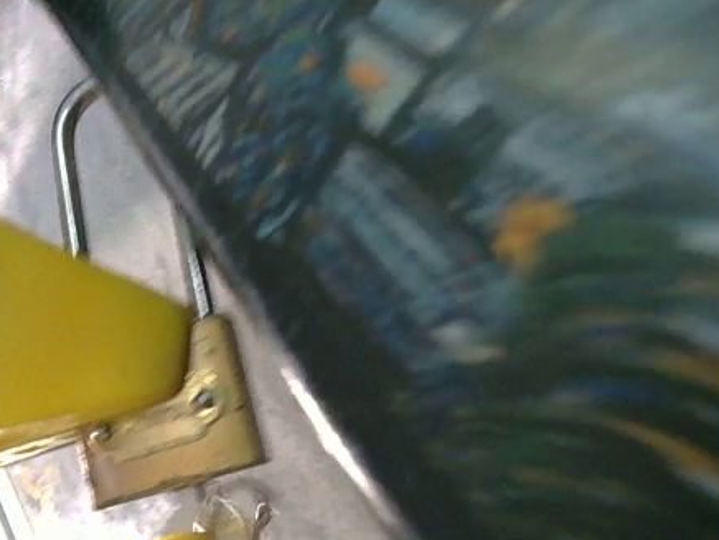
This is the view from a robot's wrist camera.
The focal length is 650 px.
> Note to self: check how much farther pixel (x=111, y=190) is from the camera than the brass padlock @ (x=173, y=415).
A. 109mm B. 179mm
B
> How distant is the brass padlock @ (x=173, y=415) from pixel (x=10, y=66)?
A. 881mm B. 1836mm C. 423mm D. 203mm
C
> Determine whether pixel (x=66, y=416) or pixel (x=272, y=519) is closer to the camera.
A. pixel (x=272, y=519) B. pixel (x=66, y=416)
B
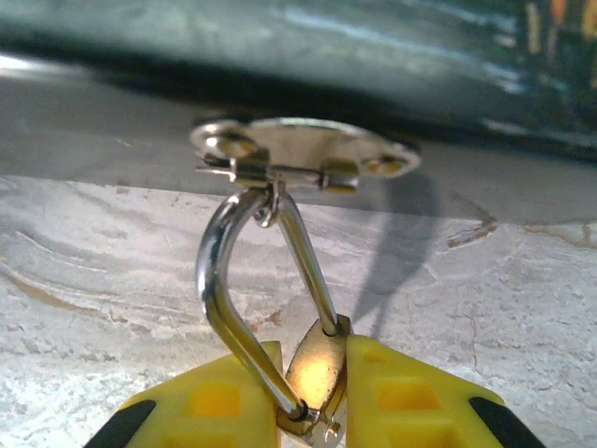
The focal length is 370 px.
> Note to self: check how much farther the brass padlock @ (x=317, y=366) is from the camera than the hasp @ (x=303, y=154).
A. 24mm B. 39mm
B
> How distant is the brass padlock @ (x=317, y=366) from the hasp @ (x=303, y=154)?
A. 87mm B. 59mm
B
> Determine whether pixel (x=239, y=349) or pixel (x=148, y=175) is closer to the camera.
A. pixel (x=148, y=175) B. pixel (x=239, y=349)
B
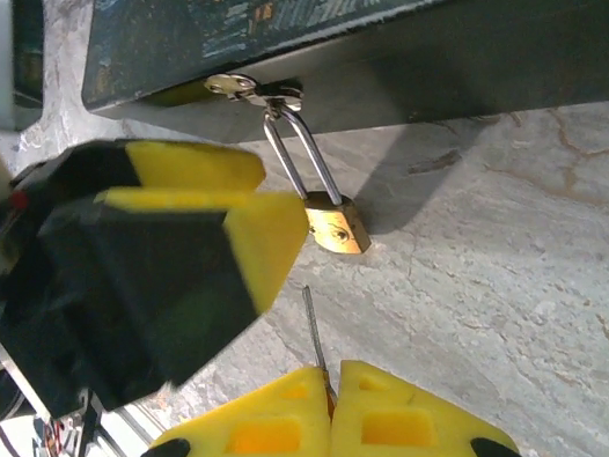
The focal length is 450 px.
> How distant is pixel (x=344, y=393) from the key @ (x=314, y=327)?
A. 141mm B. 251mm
A
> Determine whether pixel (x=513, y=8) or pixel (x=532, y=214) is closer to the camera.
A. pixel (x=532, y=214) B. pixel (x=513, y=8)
B
